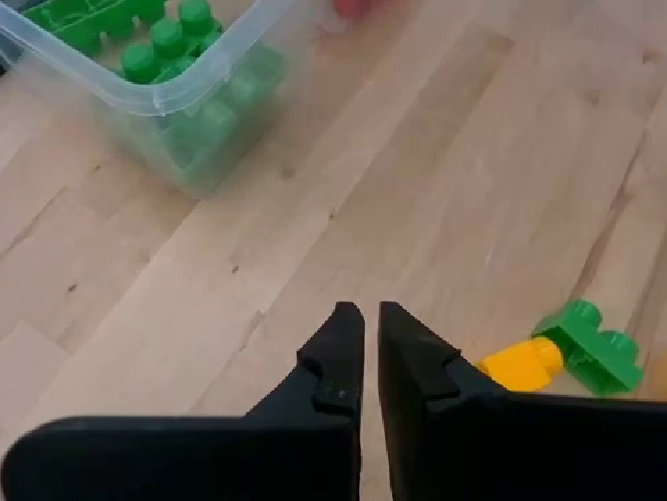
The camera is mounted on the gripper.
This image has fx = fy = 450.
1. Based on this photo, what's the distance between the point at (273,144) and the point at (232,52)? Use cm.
Estimated: 15.1 centimetres.
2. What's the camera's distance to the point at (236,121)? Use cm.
About 31.4 centimetres.
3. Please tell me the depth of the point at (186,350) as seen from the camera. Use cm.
I'd say 30.8 centimetres.
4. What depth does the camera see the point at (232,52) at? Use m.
0.222 metres or so.
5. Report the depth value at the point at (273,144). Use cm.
37.2 centimetres, roughly.
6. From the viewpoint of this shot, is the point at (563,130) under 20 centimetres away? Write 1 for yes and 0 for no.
0
